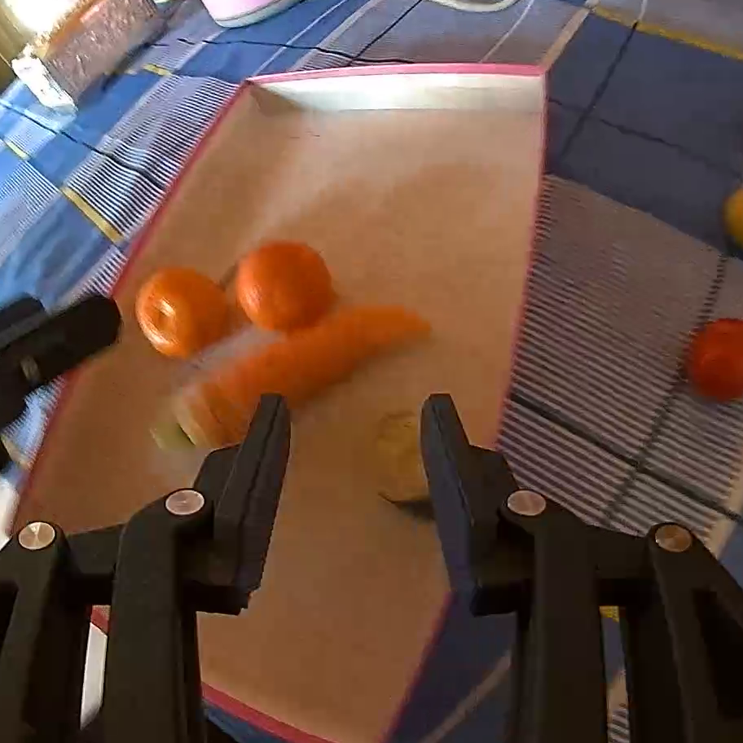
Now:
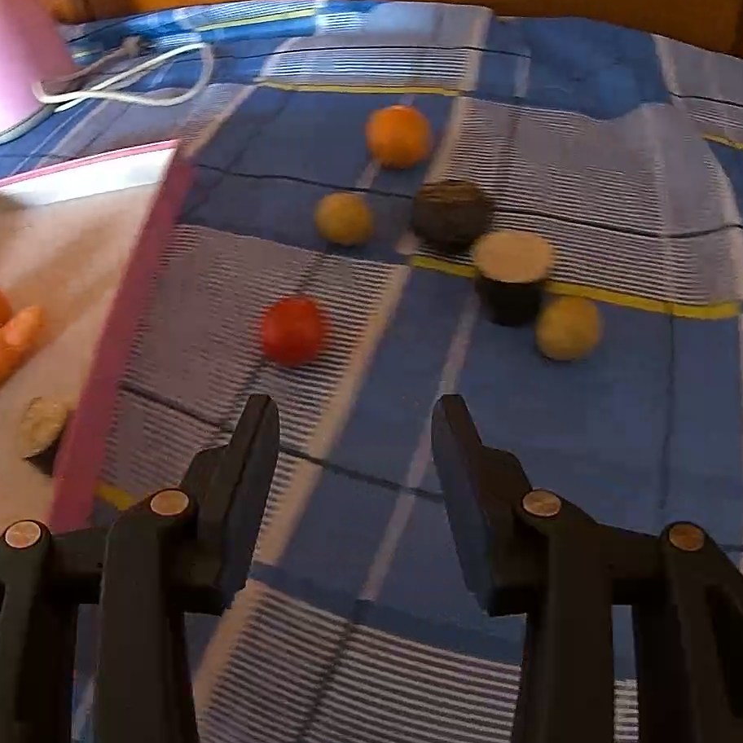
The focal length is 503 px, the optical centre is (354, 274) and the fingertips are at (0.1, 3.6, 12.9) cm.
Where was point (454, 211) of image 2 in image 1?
out of view
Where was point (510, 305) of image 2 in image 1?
out of view
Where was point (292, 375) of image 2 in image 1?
[712, 410]
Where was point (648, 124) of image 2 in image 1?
out of view
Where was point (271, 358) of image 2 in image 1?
[692, 385]
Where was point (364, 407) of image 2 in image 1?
out of view
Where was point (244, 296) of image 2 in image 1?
[647, 292]
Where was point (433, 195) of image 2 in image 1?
out of view
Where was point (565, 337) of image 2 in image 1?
out of view
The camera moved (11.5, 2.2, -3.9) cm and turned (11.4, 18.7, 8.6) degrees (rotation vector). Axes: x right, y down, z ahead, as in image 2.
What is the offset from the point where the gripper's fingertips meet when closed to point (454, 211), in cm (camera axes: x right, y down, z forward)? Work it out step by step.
Same point in image 1: out of view, so can't triangulate
Depth by eye ≈ 23.7 cm
Right of the camera = (x − centre x) × depth / focal length = (454 − 354) × 23.7 / 503 = 4.7 cm
Down from the camera = (y − centre y) × depth / focal length = (211 − 274) × 23.7 / 503 = -3.0 cm
Offset = (right, down, depth) − fingertips = (4.7, -3.0, 23.7) − (0.1, 3.6, 12.9) = (4.6, -6.6, 10.8) cm
Between the fingers? no
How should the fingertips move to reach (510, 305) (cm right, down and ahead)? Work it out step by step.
Same point in image 1: out of view, so can't triangulate
Depth by eye ≈ 20.2 cm
Right of the camera ≈ 6.5 cm
Down from the camera ≈ 1.3 cm
Offset = (right, down, depth) − fingertips = (6.5, 1.3, 20.2) − (0.1, 3.6, 12.9) = (6.4, -2.3, 7.3) cm
Between the fingers? no
